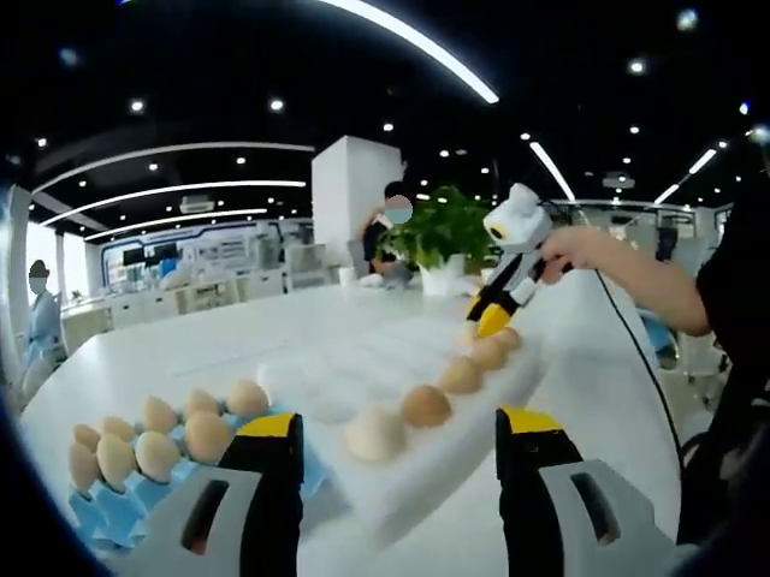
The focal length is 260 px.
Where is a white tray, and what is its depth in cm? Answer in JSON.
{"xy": [327, 381], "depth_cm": 24.9}
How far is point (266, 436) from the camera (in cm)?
7.9
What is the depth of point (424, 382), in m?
0.240
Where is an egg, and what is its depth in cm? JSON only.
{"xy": [207, 433], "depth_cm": 12.5}
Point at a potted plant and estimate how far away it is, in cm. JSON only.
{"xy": [445, 237], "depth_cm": 67.1}
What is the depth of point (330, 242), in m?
3.723
